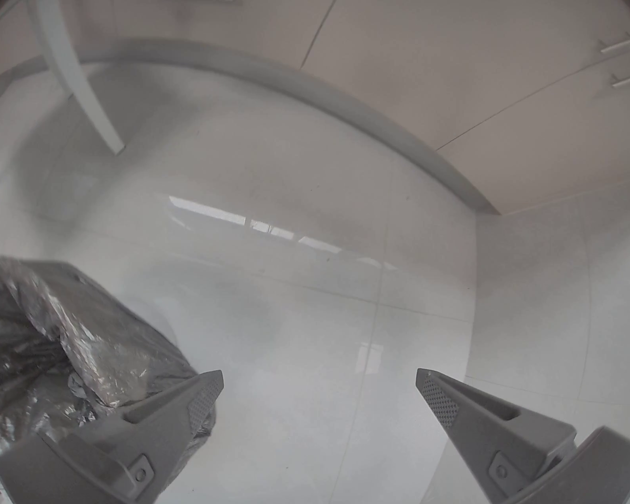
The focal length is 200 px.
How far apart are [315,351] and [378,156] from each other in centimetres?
51.3

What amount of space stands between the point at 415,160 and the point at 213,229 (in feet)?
1.97

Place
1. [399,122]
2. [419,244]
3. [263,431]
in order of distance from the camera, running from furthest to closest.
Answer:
[419,244]
[399,122]
[263,431]

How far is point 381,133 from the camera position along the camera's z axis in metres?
0.52

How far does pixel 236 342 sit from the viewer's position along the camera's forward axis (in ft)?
1.06

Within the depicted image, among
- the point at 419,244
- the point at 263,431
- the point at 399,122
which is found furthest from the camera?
the point at 419,244

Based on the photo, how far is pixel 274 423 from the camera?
1.017ft

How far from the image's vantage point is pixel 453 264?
587 millimetres

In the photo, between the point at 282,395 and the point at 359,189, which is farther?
the point at 359,189

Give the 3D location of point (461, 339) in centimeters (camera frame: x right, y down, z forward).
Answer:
(49.5, 28.1, 55.7)

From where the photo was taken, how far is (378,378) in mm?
413

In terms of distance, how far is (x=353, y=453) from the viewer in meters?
0.35

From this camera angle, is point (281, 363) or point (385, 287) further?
point (385, 287)

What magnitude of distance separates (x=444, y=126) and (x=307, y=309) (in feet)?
1.67

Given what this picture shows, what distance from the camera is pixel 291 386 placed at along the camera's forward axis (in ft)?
1.11

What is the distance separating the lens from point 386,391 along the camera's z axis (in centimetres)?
41.5

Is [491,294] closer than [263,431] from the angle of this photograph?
No

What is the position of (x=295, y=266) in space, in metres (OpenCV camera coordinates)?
(-0.038, 0.027, 0.386)

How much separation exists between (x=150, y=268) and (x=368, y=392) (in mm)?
509

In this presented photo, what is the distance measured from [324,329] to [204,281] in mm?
242

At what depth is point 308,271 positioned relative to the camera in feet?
1.29

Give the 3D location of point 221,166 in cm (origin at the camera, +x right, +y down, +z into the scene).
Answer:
(-17.8, -16.8, 36.4)

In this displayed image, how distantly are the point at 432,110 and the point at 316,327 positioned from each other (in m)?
0.52
